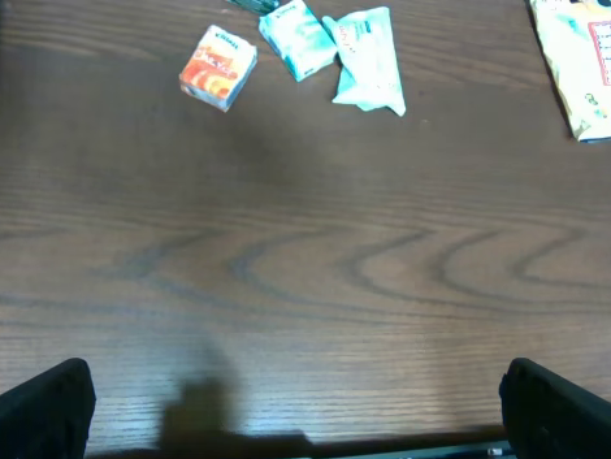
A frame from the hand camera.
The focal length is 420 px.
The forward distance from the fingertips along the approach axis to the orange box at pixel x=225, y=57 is 0.385 m.
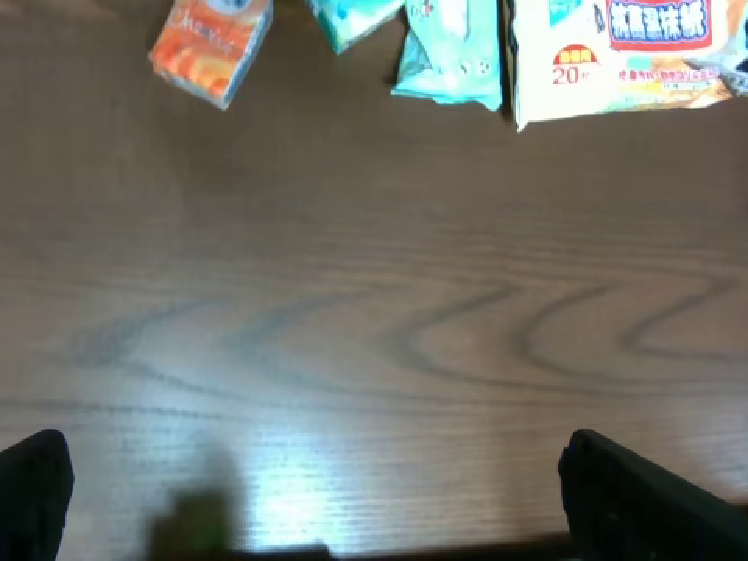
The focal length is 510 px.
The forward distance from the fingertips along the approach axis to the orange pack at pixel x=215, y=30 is 0.273 m.
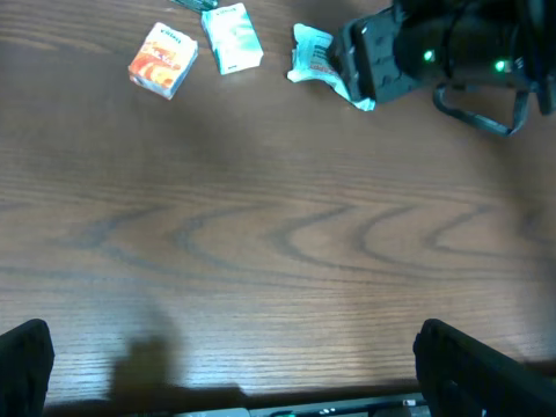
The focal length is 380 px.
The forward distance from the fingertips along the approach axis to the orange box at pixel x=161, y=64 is 0.371 m.
